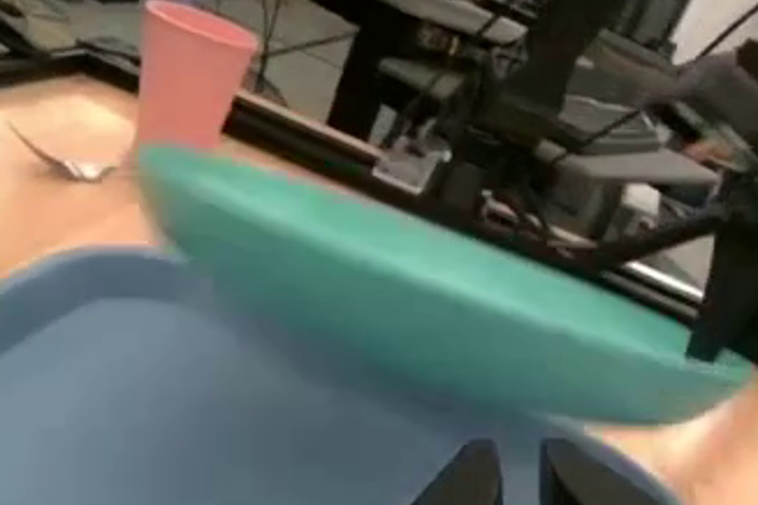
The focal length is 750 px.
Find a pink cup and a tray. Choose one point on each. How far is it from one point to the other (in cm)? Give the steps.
Pink cup: at (195, 45), depth ≈ 52.7 cm
Tray: at (93, 459), depth ≈ 29.4 cm
Gap across the image ≈ 25.6 cm
Depth gap = 52.7 − 29.4 = 23.3 cm
Straight-line distance = √(gap across the image² + depth gap²) = √(25.6² + 23.3²) = 34.6 cm
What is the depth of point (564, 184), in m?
0.92
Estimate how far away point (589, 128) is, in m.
0.97
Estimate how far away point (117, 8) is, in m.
4.52
